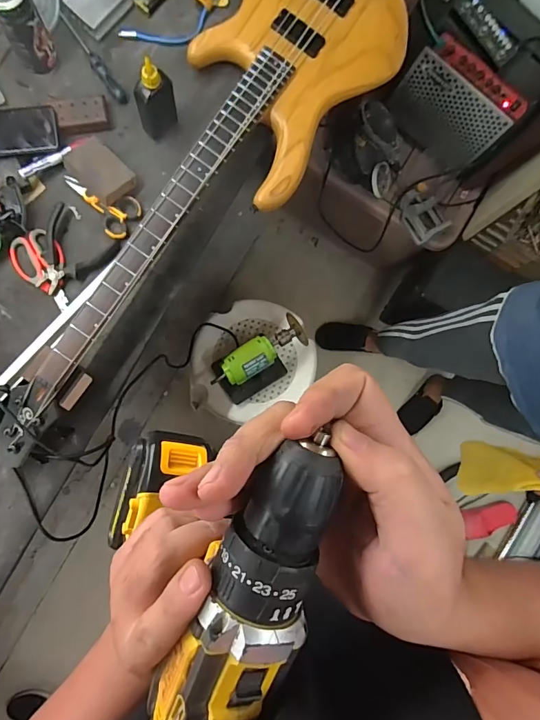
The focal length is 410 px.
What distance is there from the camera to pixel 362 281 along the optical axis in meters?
1.497

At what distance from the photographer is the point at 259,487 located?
0.596 ft

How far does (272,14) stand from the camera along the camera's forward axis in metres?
0.752

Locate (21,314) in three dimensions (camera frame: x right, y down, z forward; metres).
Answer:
(-0.435, -0.076, 0.696)

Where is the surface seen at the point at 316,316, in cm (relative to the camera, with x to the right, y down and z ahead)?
(15.7, -14.7, 153.3)

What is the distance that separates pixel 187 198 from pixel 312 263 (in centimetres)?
90.6

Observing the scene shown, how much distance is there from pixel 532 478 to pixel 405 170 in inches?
33.42

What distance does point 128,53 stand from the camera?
0.760 meters

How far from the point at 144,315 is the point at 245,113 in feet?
1.216

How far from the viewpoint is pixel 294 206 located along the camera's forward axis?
150.6 centimetres

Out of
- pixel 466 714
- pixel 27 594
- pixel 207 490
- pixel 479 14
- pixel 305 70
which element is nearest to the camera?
pixel 207 490

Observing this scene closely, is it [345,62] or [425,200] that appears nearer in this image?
[345,62]

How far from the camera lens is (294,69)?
0.743 metres

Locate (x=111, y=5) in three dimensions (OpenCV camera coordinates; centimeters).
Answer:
(-27.9, -60.4, 75.6)

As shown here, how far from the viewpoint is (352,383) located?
0.194 meters

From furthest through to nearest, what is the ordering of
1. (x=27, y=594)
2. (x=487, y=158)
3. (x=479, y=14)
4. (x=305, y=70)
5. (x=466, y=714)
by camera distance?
(x=27, y=594), (x=487, y=158), (x=479, y=14), (x=305, y=70), (x=466, y=714)

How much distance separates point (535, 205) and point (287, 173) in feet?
2.127

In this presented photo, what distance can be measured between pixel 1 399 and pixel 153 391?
2.673 ft

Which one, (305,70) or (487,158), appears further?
(487,158)

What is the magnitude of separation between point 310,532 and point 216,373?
0.831 m

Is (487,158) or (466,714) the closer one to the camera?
(466,714)

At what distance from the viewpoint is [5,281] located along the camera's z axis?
0.692 metres

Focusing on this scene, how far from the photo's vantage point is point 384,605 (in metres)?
0.184
